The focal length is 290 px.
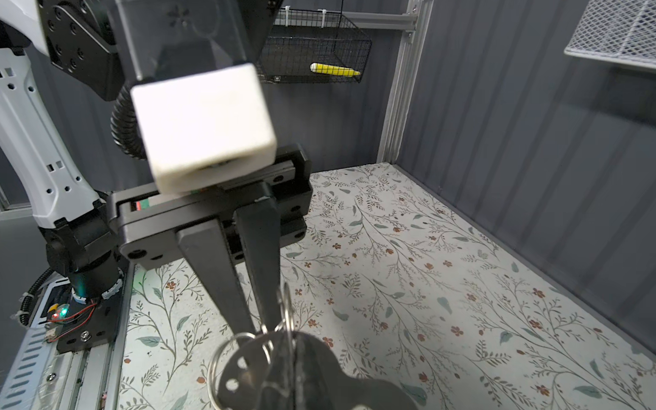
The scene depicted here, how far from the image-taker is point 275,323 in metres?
0.132

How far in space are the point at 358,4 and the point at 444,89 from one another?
0.293 m

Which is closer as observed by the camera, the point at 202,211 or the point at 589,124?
the point at 202,211

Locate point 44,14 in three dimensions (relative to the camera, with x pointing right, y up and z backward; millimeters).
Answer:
(-199, 125, -172)

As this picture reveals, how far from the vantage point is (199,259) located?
4.82 inches

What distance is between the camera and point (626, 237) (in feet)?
1.681

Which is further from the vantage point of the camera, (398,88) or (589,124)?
(398,88)

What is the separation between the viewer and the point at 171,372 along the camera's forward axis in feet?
1.191

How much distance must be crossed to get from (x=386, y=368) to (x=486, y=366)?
141 millimetres

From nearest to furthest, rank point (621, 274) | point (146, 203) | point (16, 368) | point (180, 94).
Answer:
point (180, 94) → point (146, 203) → point (16, 368) → point (621, 274)

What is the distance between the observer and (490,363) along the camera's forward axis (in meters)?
0.440

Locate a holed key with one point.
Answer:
(233, 385)

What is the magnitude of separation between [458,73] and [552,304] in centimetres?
48.7

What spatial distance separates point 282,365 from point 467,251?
0.623 meters

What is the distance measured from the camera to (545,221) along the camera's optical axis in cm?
61.3

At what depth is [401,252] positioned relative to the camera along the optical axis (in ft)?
1.971

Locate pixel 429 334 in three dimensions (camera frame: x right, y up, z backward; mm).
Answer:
(149, -181, -462)

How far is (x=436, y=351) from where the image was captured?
0.440 m
